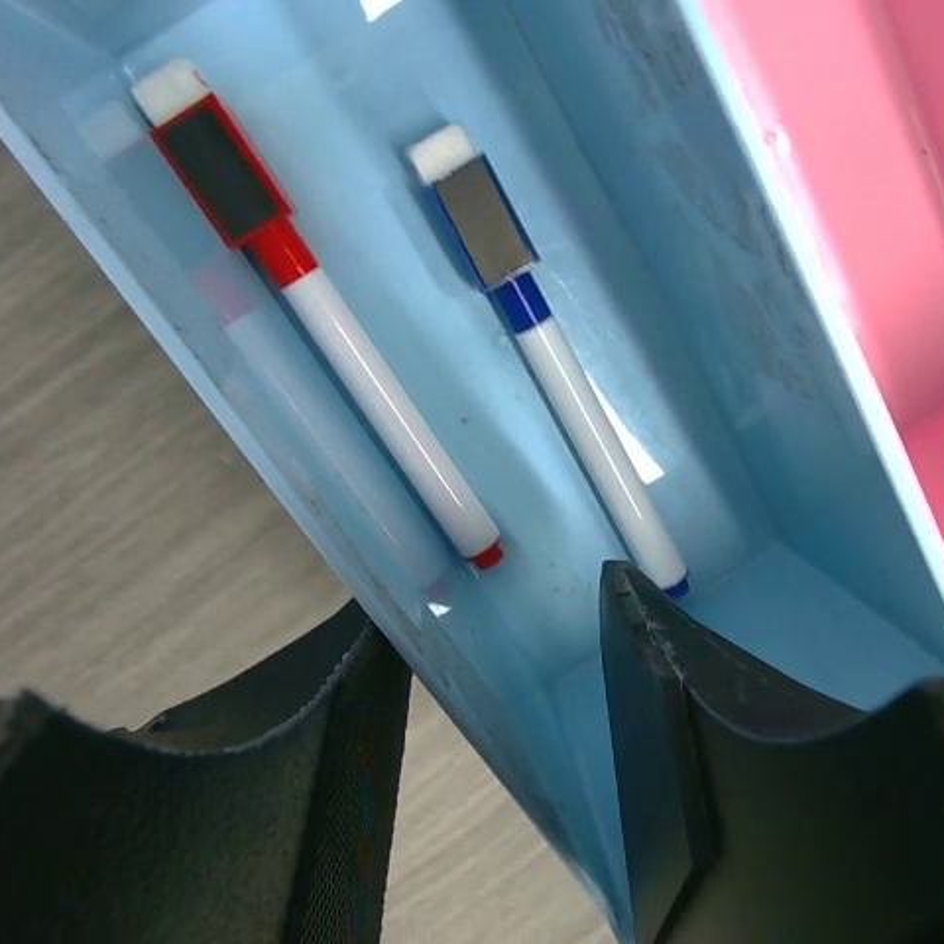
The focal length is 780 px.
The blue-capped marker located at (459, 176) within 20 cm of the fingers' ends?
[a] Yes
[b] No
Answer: a
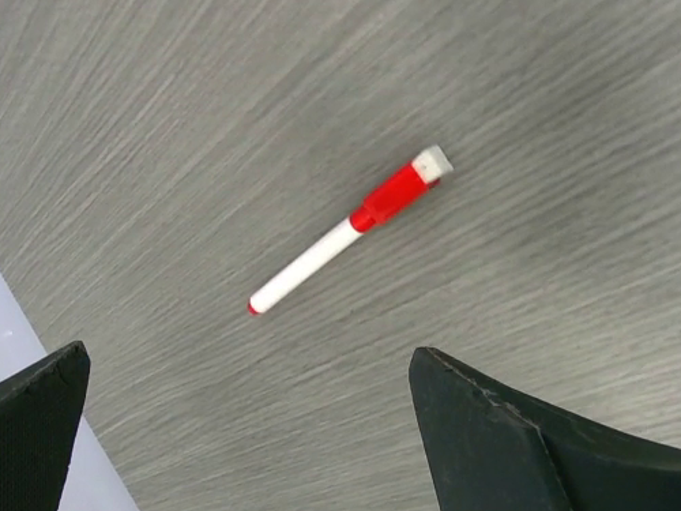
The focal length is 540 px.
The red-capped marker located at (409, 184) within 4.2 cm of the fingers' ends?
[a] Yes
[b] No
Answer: b
